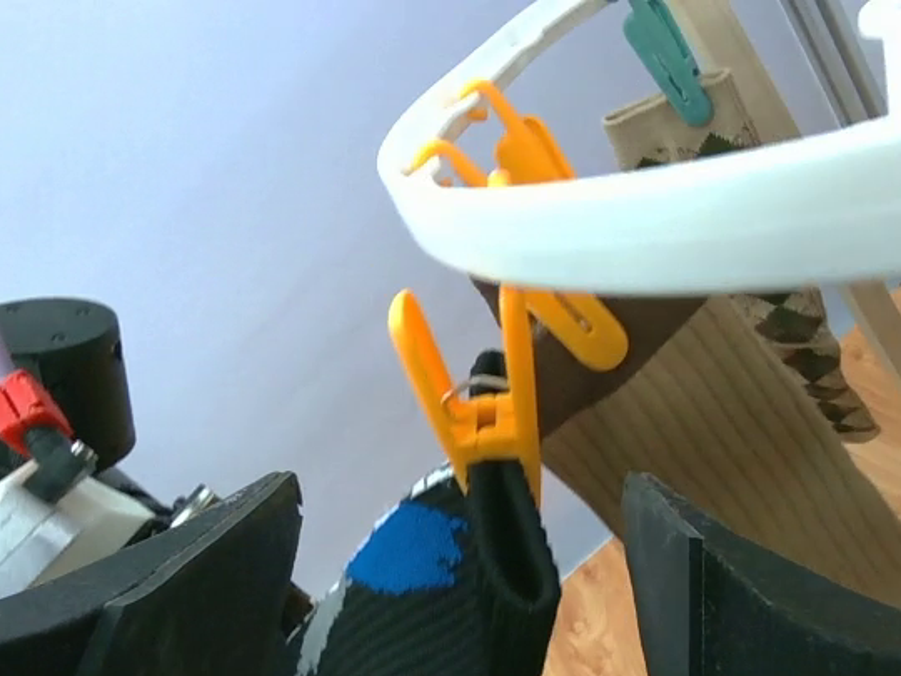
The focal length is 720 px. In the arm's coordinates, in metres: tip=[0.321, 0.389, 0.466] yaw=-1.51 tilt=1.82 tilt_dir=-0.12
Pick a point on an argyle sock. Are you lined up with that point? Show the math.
Argyle sock: at (417, 650)
Going straight down, the gripper lands: below the image
Offset right in the image ≈ -0.043 m
Offset up in the image ≈ 0.005 m
Image right, in the arm's axes = (cos(yaw), sin(yaw)) = (cos(-1.51), sin(-1.51)) = (0.061, -0.998)
Image up, in the arm's axes = (-sin(yaw), cos(yaw)) = (0.998, 0.061)
Move = offset right × image right + offset up × image up = -0.043 × (0.061, -0.998) + 0.005 × (0.998, 0.061) = (0.002, 0.043) m
Goal = tip + move = (0.321, 0.389) + (0.002, 0.043) = (0.323, 0.432) m
Distance to move = √(0.002² + 0.043²) = 0.043 m
Lined up (within 0.02 m)? 0.043 ≥ 0.02, so no
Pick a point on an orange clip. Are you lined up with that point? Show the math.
Orange clip: at (486, 424)
Going straight down, the gripper lands: below the image
Offset right in the image ≈ 0.003 m
Offset up in the image ≈ 0.030 m
Image right, in the arm's axes = (cos(yaw), sin(yaw)) = (cos(-1.51), sin(-1.51)) = (0.061, -0.998)
Image up, in the arm's axes = (-sin(yaw), cos(yaw)) = (0.998, 0.061)
Move = offset right × image right + offset up × image up = 0.003 × (0.061, -0.998) + 0.030 × (0.998, 0.061) = (0.030, -0.001) m
Goal = tip + move = (0.321, 0.389) + (0.030, -0.001) = (0.351, 0.388) m
Distance to move = √(0.030² + (-0.001)²) = 0.030 m
Lined up (within 0.02 m)? 0.030 ≥ 0.02, so no
